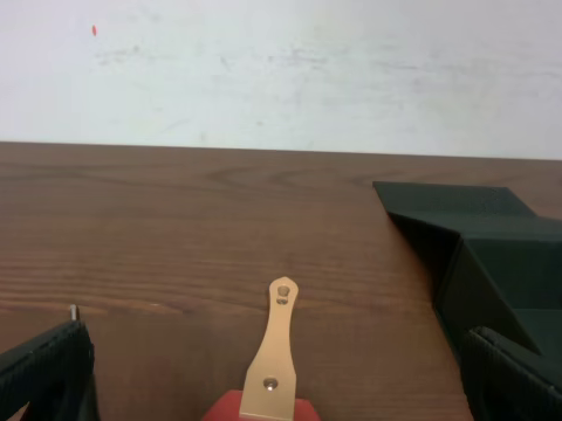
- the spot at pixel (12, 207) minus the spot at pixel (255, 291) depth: 9 centimeters
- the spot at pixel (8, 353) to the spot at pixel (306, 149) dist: 56 centimeters
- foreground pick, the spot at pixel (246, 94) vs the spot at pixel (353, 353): the spot at pixel (353, 353)
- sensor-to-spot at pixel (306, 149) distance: 61 centimeters
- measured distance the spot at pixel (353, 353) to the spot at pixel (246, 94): 40 centimeters
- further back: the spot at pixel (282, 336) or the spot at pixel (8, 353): the spot at pixel (282, 336)
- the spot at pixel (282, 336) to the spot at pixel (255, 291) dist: 7 centimeters
